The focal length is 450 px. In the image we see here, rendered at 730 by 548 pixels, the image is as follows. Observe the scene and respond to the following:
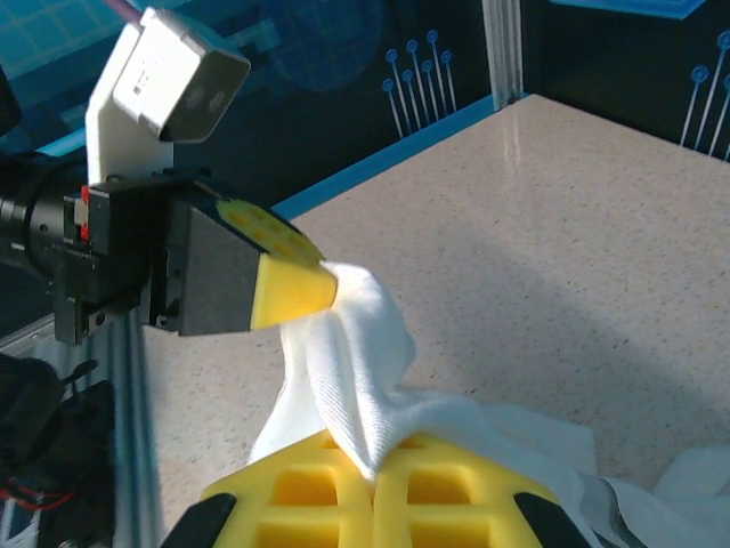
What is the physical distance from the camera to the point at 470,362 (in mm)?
420

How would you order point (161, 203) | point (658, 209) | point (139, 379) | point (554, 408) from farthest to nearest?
point (139, 379)
point (658, 209)
point (554, 408)
point (161, 203)

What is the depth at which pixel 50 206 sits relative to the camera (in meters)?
0.19

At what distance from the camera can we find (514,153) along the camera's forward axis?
632 mm

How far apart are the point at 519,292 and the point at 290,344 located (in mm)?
334

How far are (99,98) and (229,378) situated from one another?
1.216 ft

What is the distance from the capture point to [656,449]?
326 millimetres

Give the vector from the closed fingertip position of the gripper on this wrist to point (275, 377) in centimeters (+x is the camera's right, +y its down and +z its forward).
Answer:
(-9.8, 7.0, 37.9)

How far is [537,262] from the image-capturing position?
482mm

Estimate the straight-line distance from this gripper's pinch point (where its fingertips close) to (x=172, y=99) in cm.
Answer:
14.5

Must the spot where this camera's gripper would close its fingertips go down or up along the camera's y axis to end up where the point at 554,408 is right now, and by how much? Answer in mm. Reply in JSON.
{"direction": "down", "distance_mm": 73}

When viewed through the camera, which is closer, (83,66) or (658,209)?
(658,209)

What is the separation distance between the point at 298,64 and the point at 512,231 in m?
0.38

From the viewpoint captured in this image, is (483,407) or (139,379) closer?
(483,407)

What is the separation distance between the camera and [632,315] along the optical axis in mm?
406

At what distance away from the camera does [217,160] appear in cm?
66.0

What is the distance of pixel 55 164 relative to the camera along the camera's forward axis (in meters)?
0.20

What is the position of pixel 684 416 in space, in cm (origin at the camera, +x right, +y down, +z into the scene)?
(24.2, 10.4, 33.5)

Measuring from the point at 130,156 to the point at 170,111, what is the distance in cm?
3.4

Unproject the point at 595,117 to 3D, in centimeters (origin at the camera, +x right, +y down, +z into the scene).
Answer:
(33.2, -23.4, 64.1)

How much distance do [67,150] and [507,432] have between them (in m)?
0.62

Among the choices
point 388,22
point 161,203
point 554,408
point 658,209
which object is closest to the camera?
point 161,203

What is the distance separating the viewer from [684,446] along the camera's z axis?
1.055 ft

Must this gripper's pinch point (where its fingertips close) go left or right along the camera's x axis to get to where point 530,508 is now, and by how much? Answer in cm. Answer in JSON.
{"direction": "right", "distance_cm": 2.1}

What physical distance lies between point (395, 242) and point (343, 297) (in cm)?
38.6

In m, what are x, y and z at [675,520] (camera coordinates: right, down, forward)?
(0.202, 0.157, 0.288)

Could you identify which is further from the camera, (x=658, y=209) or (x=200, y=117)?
(x=658, y=209)
